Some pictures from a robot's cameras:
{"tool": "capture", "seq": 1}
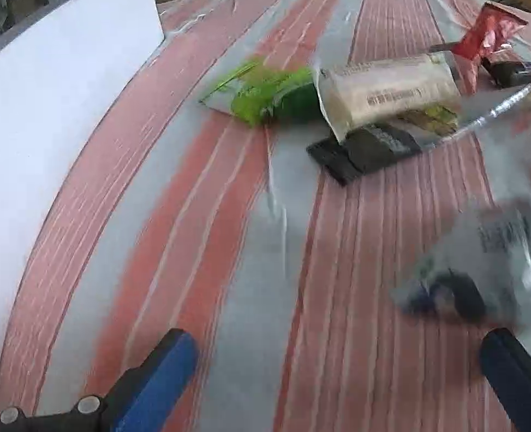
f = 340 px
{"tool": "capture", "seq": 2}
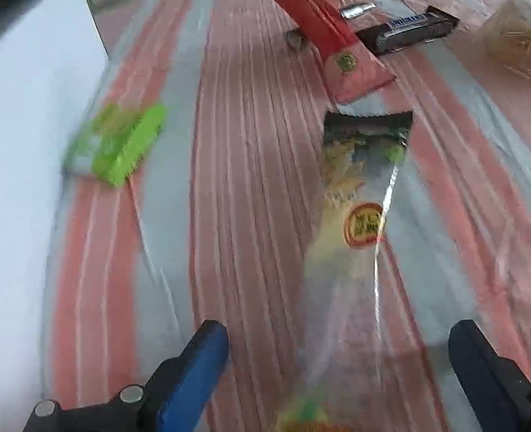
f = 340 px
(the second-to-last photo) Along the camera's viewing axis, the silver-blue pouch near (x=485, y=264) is 0.088 m out.
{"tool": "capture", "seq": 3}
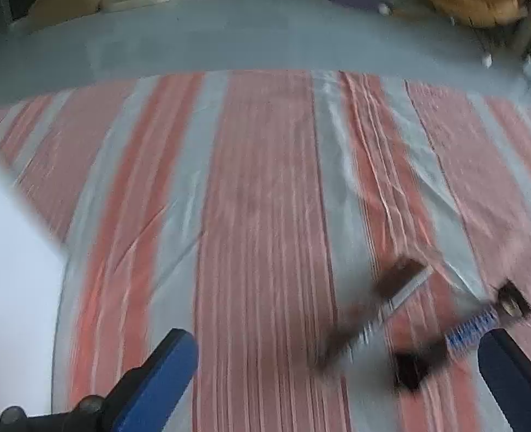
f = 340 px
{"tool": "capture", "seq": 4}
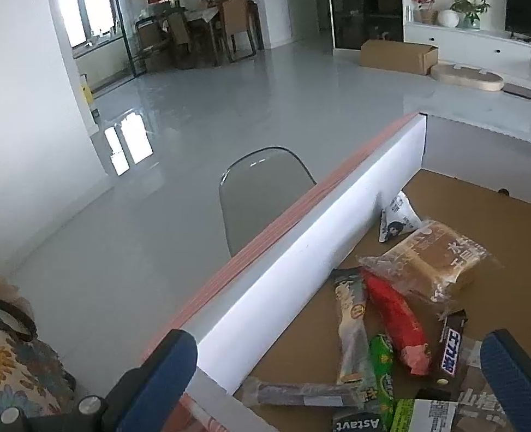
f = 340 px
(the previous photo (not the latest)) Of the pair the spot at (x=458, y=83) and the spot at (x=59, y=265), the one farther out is the spot at (x=458, y=83).
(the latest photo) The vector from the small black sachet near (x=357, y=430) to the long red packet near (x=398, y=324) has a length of 0.105 m.
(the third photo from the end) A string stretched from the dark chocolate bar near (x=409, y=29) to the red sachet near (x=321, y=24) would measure 0.075 m.
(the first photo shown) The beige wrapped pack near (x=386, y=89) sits 0.162 m from the camera.
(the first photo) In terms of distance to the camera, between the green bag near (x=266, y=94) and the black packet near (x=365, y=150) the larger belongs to the green bag.
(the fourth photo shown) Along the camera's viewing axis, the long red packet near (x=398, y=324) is 0.270 m out.
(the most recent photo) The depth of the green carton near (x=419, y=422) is 0.201 m.
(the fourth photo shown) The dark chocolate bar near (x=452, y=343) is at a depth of 0.241 m.
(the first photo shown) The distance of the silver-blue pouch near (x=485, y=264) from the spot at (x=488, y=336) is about 0.025 m.
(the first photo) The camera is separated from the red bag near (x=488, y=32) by 0.178 m.
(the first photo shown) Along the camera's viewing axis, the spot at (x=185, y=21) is 0.372 m out.
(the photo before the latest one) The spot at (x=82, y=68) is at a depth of 1.396 m.
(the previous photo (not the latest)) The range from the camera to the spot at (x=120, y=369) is 0.164 m.
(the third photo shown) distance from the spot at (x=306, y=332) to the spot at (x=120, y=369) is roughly 0.110 m
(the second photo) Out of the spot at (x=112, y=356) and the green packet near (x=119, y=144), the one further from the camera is the green packet near (x=119, y=144).
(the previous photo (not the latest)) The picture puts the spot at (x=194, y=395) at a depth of 0.158 m.
